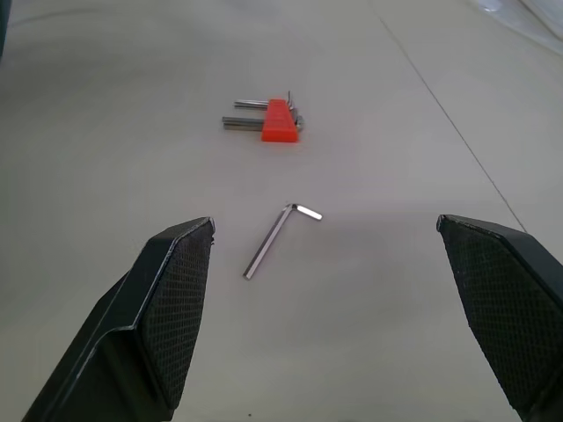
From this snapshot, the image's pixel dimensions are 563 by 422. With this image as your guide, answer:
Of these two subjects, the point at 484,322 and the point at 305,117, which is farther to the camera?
the point at 305,117

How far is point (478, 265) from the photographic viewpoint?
8.2 centimetres

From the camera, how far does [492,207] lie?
0.910 feet

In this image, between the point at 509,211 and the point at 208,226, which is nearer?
the point at 208,226

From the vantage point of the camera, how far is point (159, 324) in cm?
6.4

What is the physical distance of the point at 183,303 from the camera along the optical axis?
7.6 centimetres

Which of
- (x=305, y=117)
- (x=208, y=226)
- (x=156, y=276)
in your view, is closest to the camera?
(x=156, y=276)

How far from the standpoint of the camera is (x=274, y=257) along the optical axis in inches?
8.72

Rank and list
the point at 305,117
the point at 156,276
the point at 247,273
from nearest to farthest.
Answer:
the point at 156,276
the point at 247,273
the point at 305,117

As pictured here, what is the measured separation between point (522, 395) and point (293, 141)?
24.0cm

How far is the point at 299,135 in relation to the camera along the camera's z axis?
0.956 ft

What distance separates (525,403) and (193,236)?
3.02 inches

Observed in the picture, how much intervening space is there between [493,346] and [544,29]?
1.711ft

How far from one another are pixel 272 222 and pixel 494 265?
0.170 metres

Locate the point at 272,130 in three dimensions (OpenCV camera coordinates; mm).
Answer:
(-4, -64, 278)

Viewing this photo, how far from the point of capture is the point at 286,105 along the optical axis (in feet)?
0.974

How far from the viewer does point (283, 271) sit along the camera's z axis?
21.5 cm

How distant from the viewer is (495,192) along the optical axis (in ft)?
0.948

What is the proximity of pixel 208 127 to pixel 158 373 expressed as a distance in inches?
9.46

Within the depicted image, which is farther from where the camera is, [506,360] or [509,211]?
[509,211]

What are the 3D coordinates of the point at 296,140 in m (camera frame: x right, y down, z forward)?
(0.016, -0.058, 0.284)

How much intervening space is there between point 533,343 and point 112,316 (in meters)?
0.076

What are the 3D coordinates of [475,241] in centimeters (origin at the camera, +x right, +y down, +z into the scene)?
(4.8, 0.7, 8.3)
